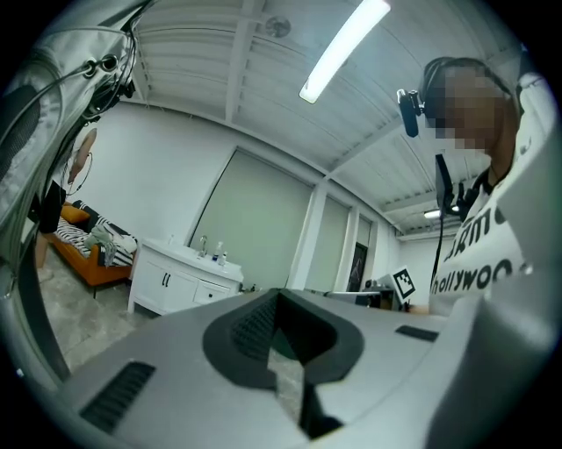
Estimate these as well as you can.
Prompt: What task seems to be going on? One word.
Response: Unclear

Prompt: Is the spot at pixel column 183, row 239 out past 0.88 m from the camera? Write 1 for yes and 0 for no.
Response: 1

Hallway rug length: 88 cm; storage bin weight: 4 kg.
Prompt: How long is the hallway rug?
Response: 88 cm

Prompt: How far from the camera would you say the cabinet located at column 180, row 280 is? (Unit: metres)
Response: 0.96

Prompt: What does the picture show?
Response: A fisheye view past a dark gripper of a room with a white cabinet, an orange sofa with striped fabric, and a person wearing head-mounted gear and a white top with lettering.

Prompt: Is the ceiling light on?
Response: Yes, it is lit.

